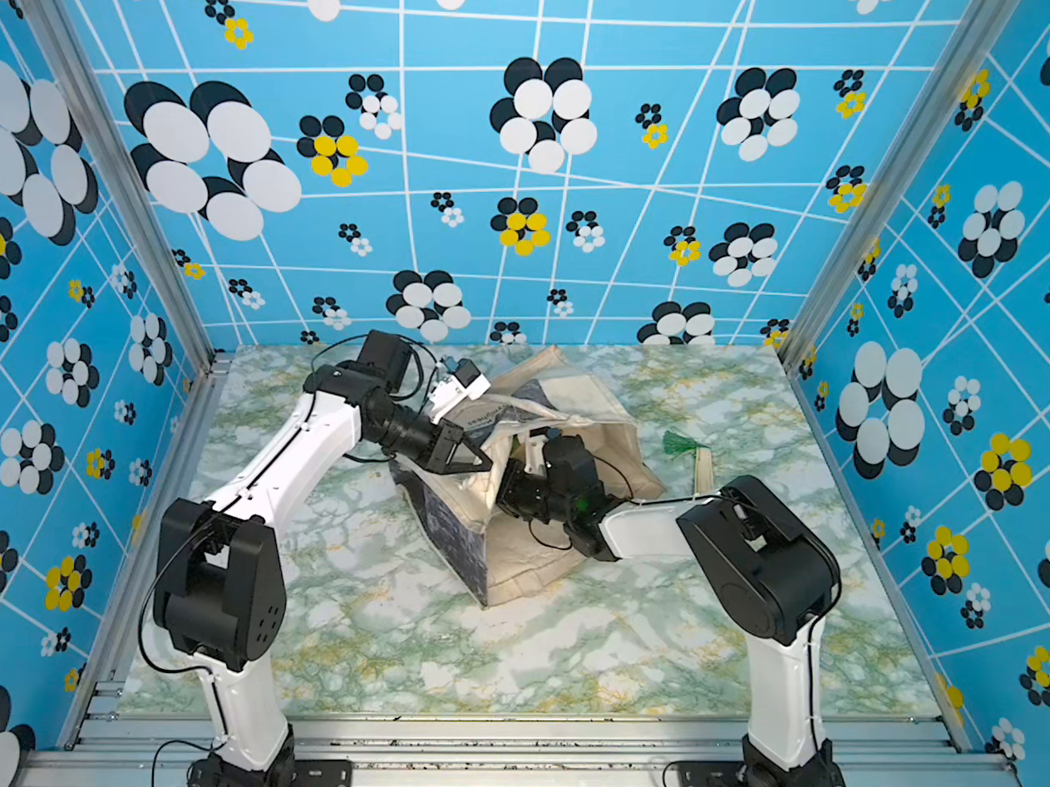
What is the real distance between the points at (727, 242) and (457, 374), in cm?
61.3
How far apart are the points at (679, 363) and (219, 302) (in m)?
0.905
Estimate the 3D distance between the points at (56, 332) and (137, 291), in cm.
20.4
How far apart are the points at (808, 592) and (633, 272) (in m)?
0.709
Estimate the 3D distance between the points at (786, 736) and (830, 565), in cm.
20.0
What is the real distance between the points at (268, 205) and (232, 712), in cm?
77.1
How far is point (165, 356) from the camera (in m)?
1.142
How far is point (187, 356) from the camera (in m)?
1.224
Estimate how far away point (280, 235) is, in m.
1.060
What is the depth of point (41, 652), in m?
0.813
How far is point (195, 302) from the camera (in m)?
1.162
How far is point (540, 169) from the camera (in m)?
0.977
